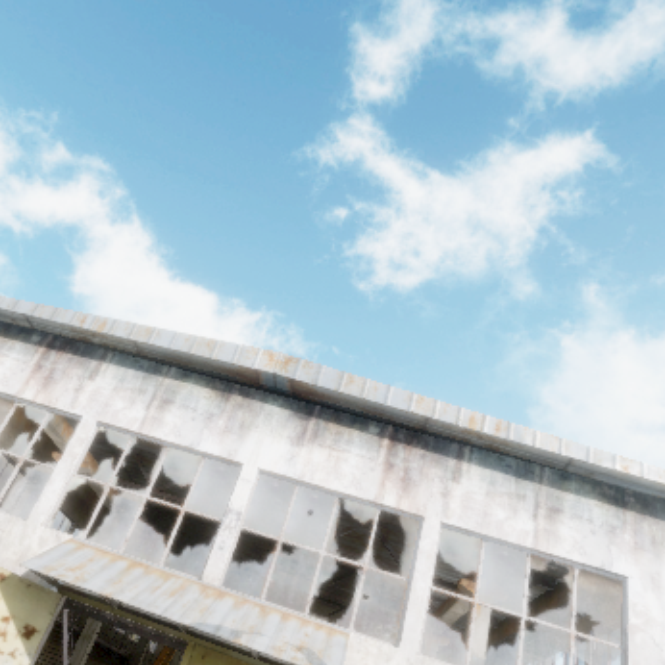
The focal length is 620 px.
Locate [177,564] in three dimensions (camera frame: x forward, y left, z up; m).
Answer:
(33.61, 8.74, -12.97)

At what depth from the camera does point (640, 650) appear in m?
12.2

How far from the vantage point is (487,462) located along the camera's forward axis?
46.4ft

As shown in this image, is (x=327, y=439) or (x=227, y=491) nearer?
(x=327, y=439)

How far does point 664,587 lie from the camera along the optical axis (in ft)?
42.1

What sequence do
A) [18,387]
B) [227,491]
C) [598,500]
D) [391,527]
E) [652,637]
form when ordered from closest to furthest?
[652,637] → [598,500] → [18,387] → [391,527] → [227,491]

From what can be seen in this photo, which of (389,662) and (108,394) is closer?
(389,662)

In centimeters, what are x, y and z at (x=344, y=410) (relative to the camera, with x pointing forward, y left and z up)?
(1493, -23, -191)

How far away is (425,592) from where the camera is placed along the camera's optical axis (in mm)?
12512

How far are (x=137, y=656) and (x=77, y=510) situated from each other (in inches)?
360

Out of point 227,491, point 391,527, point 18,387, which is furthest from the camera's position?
point 227,491

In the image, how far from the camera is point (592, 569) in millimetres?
13103

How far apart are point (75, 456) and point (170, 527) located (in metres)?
17.6

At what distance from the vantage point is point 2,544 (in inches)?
494

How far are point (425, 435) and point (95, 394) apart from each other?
315 inches

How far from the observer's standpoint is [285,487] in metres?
20.7

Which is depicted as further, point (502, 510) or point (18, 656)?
point (502, 510)

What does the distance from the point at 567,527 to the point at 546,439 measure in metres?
1.85

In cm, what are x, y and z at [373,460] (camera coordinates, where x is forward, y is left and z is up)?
(1403, -86, -292)

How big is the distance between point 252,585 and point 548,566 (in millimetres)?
21706

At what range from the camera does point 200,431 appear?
46.7 ft

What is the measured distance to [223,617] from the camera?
36.3 feet

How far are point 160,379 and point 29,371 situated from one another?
3.37 metres
